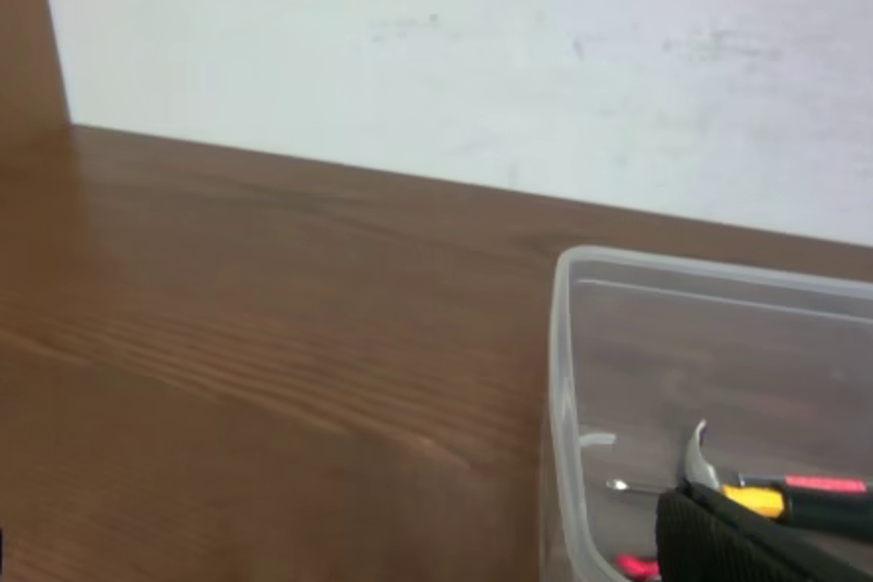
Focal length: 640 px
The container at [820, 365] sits 30 cm from the camera.
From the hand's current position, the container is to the right.
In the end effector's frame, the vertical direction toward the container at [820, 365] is down.
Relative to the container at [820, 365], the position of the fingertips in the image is lower.
